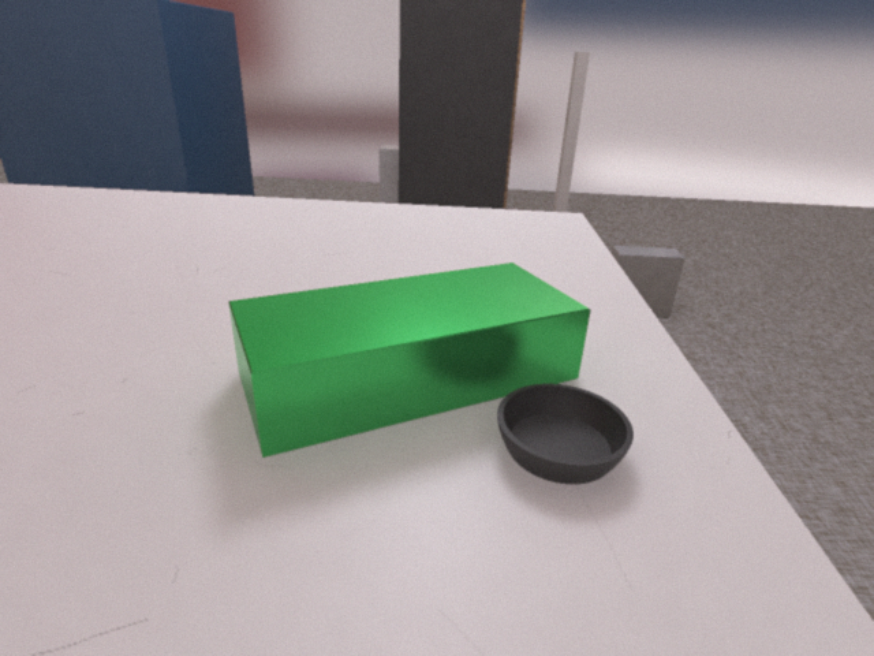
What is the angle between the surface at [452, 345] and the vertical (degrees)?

0 degrees

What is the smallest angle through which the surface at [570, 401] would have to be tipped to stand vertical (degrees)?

19 degrees

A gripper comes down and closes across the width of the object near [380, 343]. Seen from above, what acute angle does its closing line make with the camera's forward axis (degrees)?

25 degrees

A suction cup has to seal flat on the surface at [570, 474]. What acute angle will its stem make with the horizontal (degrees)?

21 degrees

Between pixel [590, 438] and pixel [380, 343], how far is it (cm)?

11cm

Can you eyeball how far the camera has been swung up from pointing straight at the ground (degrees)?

63 degrees

